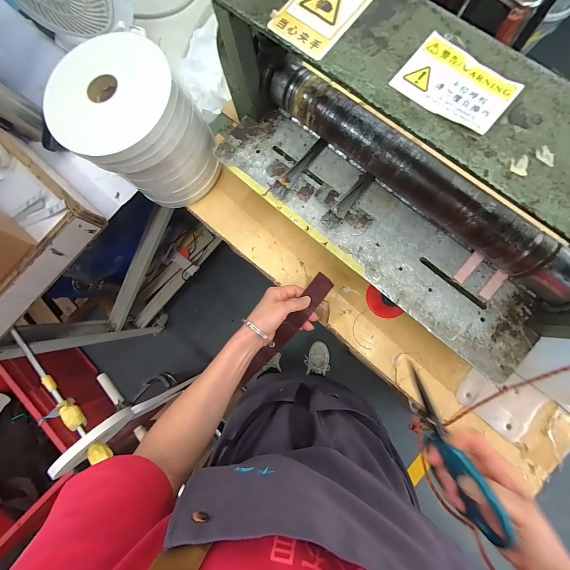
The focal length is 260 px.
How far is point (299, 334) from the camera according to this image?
1217 mm

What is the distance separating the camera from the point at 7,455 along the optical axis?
1.09 metres

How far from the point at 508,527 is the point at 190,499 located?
279 millimetres

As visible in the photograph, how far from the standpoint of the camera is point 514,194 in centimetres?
20.4

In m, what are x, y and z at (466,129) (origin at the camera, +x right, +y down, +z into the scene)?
(0.149, -0.129, 0.211)

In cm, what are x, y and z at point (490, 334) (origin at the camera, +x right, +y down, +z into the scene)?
(26.7, 6.5, 33.4)

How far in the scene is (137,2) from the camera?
0.63 meters

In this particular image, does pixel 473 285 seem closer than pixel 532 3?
Yes

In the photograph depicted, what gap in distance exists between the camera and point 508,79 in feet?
0.71

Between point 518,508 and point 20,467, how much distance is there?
5.798 feet

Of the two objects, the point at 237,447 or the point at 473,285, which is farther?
the point at 237,447

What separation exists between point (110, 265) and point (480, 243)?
0.96m

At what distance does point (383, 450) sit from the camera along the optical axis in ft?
1.33

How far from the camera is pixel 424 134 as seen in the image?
0.22 m

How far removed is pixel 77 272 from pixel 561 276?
107.2 centimetres

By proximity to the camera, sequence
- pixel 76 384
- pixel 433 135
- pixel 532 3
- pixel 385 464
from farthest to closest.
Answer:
pixel 76 384 → pixel 532 3 → pixel 385 464 → pixel 433 135

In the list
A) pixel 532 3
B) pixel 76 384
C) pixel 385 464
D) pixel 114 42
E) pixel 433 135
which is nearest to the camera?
pixel 433 135

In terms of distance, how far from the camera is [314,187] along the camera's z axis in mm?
380

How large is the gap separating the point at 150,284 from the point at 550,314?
1.14 metres

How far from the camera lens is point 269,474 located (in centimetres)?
24.8

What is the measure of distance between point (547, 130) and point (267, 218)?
1.181ft

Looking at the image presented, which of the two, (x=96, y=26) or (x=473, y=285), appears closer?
(x=473, y=285)

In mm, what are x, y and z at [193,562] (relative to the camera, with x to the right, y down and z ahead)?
(-58, 176, 165)
